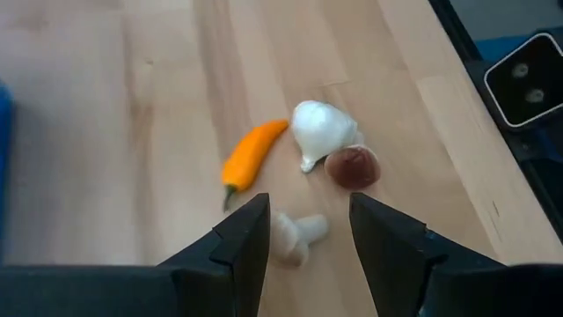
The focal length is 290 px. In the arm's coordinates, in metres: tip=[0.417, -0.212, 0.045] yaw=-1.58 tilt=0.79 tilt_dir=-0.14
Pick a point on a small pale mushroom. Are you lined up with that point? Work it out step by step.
Small pale mushroom: at (297, 236)
Going straight down, the gripper lands at: (299, 223)
Gap right in the picture ≈ -0.002 m
Gap up in the picture ≈ -0.006 m
Picture right, in the arm's axes = (cos(yaw), sin(yaw)) = (cos(-1.58), sin(-1.58)) = (-0.009, -1.000)
Picture up, in the arm's axes = (-sin(yaw), cos(yaw)) = (1.000, -0.009)
Move = gap right · picture right + gap up · picture up = -0.002 · (-0.009, -1.000) + (-0.006) · (1.000, -0.009) = (-0.006, 0.002) m
Target = tip + move = (0.417, -0.212) + (-0.006, 0.002) = (0.411, -0.210) m
Length of the move = √((-0.006)² + 0.002²) = 0.006 m
Lined up (within 0.02 m)? 0.006 < 0.02, so yes
